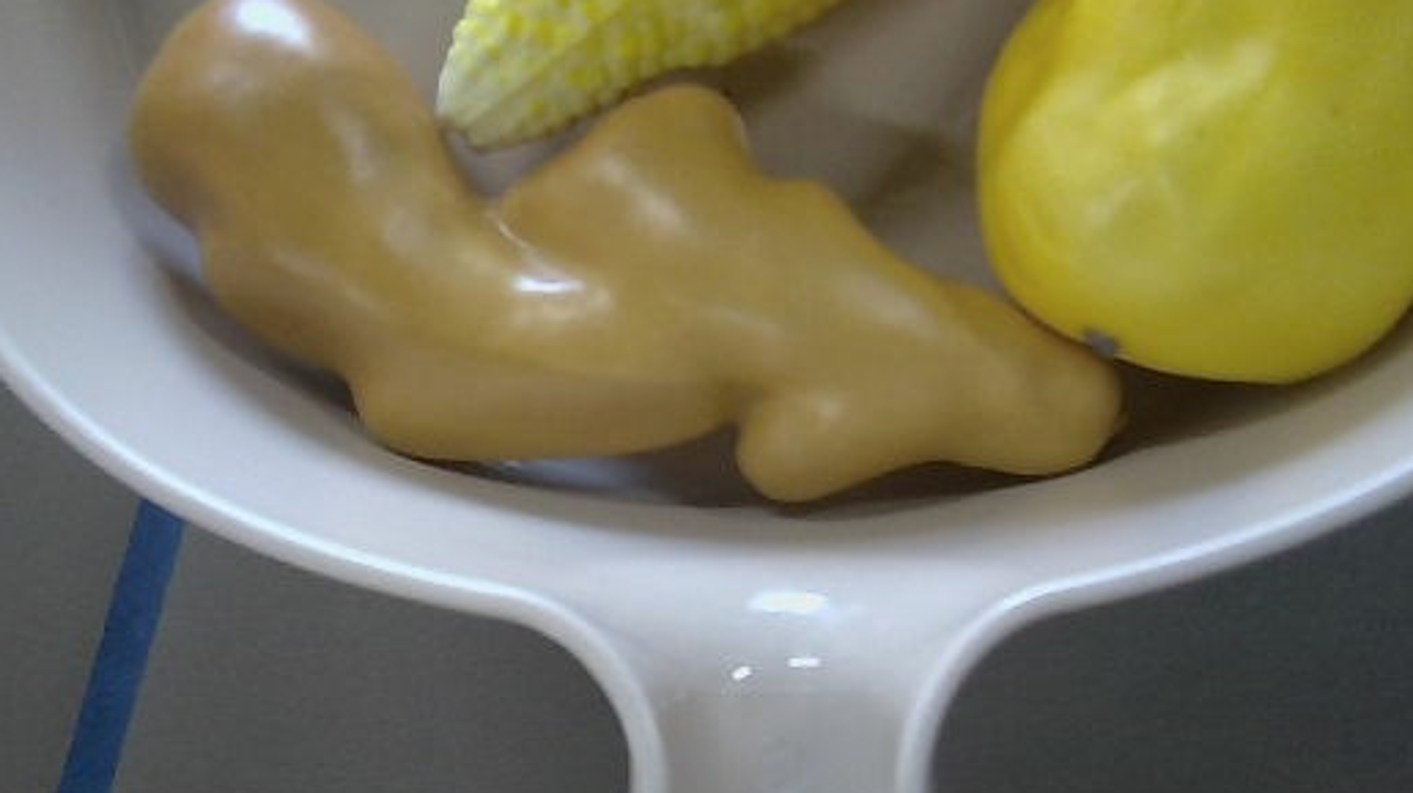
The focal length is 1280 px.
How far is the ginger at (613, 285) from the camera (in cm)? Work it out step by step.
True span ≈ 12.5 cm
Edges: (141, 172), (1117, 406)
Span in the image = √((1117 - 141)² + (406 - 172)²) = 1004 px
Depth = focal length × true span / span in the image = 1280 × 12.5 / 1004 = 15.9 cm
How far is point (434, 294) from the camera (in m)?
0.154
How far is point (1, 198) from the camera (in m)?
0.148
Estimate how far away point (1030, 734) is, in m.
0.257
